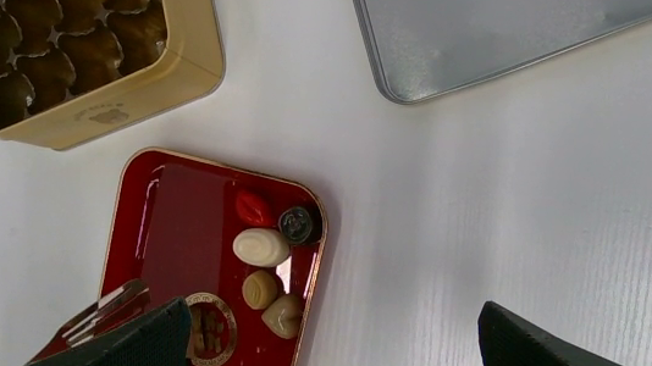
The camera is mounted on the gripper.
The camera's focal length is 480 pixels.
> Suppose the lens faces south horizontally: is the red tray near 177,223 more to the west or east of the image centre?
East
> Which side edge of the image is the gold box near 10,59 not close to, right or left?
Right
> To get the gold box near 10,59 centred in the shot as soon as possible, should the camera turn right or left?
Left
